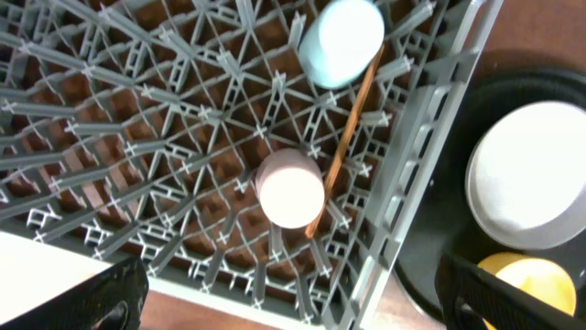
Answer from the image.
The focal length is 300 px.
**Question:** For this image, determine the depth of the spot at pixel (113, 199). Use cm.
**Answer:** About 33.9 cm.

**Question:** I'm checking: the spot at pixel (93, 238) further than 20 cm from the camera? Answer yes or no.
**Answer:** Yes.

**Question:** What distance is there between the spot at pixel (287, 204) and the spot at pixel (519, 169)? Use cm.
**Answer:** About 32.7 cm.

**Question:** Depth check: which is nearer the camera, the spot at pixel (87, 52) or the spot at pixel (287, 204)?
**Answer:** The spot at pixel (287, 204).

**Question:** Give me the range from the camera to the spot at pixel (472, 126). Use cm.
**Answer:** About 37.6 cm.

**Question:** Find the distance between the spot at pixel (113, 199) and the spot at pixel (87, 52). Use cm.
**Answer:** About 16.6 cm.

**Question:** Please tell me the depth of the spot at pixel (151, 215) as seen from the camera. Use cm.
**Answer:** About 35.8 cm.

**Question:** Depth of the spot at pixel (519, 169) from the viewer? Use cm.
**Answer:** About 38.6 cm.

